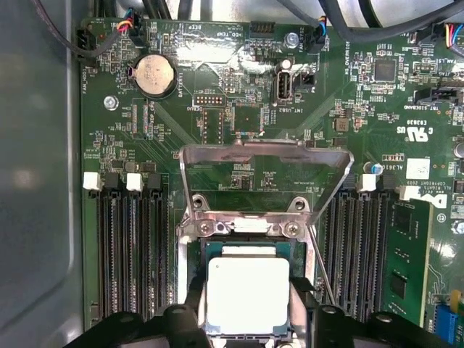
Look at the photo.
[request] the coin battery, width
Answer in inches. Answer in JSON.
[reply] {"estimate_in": 0.9}
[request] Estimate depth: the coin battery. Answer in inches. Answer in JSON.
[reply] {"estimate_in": 5.8}
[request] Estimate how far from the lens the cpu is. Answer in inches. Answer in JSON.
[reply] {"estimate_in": 6.0}
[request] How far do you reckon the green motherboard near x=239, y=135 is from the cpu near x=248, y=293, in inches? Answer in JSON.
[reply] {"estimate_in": 3.3}
